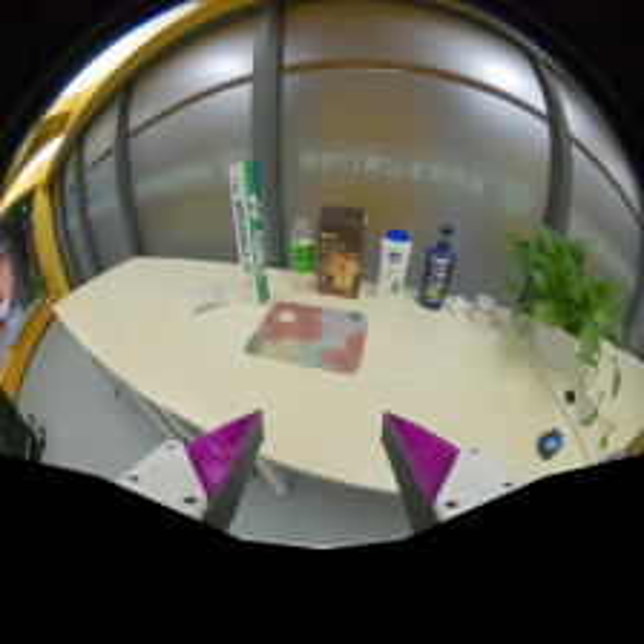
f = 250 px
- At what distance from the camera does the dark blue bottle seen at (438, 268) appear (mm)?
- Its depth is about 592 mm.
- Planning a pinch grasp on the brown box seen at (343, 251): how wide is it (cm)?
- About 12.0 cm across.
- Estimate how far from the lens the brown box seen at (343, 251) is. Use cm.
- 62.8 cm from the camera.
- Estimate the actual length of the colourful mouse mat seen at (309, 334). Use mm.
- 257 mm.
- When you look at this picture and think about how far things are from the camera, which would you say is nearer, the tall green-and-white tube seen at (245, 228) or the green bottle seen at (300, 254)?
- The tall green-and-white tube is nearer the lens.
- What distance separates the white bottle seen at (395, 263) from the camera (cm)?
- Estimated at 62.0 cm.
